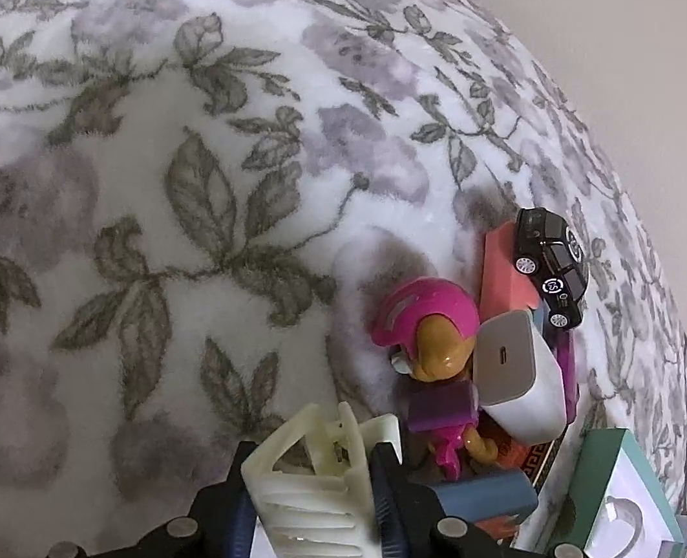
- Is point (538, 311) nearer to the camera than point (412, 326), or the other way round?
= point (412, 326)
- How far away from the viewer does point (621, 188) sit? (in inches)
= 14.7
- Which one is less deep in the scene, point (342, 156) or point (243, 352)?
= point (243, 352)
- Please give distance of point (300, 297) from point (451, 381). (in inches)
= 2.6
